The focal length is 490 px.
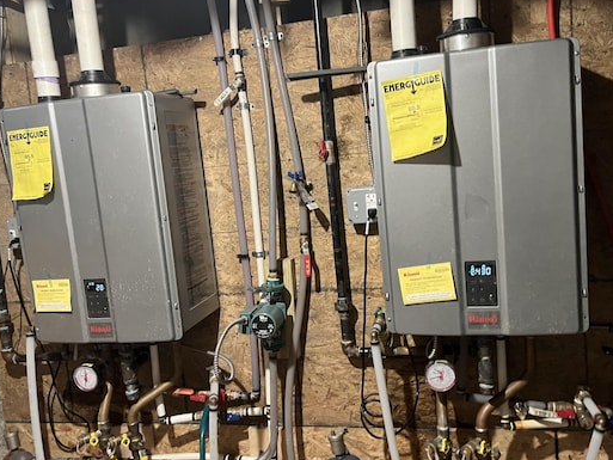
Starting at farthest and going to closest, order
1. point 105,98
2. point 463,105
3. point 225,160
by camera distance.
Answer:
1. point 225,160
2. point 105,98
3. point 463,105

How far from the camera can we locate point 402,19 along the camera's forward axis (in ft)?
4.06

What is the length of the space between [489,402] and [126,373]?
3.65 ft

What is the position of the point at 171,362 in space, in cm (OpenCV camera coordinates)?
(-46, 45, 170)

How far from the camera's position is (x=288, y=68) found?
4.93 ft

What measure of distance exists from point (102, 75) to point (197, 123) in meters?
0.31

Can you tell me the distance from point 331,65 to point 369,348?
886 mm

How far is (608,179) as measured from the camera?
1347mm

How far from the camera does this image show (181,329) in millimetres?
1418

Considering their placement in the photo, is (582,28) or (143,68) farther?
(143,68)

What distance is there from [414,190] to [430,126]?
16 cm

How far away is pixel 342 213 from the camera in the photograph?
4.98 feet

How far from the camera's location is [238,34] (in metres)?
1.50

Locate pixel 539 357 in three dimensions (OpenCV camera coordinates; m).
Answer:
(0.70, 0.39, 1.46)

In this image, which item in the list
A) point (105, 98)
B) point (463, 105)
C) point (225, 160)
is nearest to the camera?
point (463, 105)

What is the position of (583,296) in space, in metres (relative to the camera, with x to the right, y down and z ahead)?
(0.66, 0.16, 1.15)

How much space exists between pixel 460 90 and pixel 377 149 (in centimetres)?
24

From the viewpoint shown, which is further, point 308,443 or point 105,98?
point 308,443

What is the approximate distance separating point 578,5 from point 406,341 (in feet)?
3.56

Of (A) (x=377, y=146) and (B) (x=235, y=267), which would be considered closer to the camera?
(A) (x=377, y=146)

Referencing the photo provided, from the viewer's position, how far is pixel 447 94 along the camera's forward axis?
44.4 inches

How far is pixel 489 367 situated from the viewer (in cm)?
134

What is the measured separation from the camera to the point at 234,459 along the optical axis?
170 centimetres
